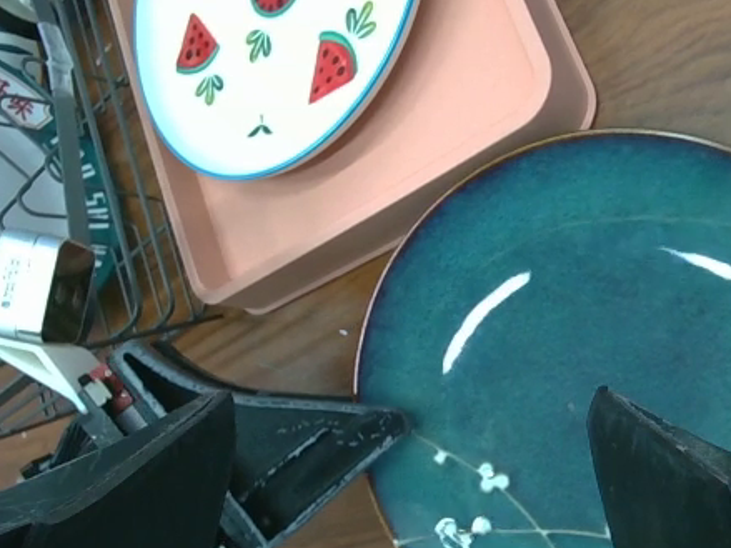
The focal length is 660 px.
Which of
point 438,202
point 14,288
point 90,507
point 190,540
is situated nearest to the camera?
point 90,507

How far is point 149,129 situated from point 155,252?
9.1 centimetres

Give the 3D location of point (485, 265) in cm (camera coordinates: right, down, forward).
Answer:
(5.3, -0.3, 28.7)

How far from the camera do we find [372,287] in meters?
0.34

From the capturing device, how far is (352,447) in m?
0.28

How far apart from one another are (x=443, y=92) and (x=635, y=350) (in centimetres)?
14.3

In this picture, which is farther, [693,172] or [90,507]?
[693,172]

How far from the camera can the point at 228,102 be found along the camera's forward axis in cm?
37.6

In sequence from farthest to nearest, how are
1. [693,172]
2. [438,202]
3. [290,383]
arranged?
1. [290,383]
2. [438,202]
3. [693,172]

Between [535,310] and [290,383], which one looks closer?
[535,310]

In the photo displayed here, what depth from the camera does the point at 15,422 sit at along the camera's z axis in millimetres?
563

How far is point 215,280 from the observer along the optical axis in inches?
14.72

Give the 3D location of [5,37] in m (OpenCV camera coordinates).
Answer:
(-0.251, -0.164, 0.489)

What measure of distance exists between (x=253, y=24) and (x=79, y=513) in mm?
330

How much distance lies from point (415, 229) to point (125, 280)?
0.26 metres

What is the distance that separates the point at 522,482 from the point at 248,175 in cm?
20.1

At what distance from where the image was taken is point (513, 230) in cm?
27.7

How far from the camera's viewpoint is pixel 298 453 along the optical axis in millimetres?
272

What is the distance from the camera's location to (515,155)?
26.7cm

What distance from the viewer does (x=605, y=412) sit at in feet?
0.44

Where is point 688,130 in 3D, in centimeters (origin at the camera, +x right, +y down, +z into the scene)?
(12.8, -5.7, 25.5)

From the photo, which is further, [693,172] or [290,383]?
[290,383]

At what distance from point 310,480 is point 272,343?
0.13 metres
